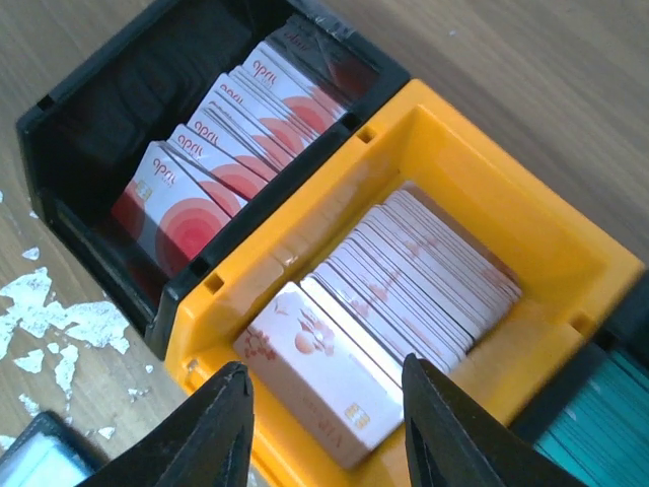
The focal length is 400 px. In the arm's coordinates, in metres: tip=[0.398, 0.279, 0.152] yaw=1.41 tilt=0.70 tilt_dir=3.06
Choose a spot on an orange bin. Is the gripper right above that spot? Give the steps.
Orange bin: pixel (575, 273)
Going straight down, the gripper lands at: (342, 359)
Error right in the picture ~ 0.103 m
Error up in the picture ~ 0.036 m
Picture right, in the arm's axes = (cos(yaw), sin(yaw)) = (cos(1.41), sin(1.41)) = (0.160, 0.987)
Picture up, in the arm's axes = (-sin(yaw), cos(yaw)) = (-0.987, 0.160)
Move = error right * picture right + error up * picture up = 0.103 * (0.160, 0.987) + 0.036 * (-0.987, 0.160) = (-0.019, 0.107) m
New position = tip + move = (0.398, 0.279) + (-0.019, 0.107) = (0.379, 0.386) m
Length of the move = sqrt((-0.019)**2 + 0.107**2) = 0.109 m
Lined up (within 0.02 m)? 0.109 >= 0.02, so no
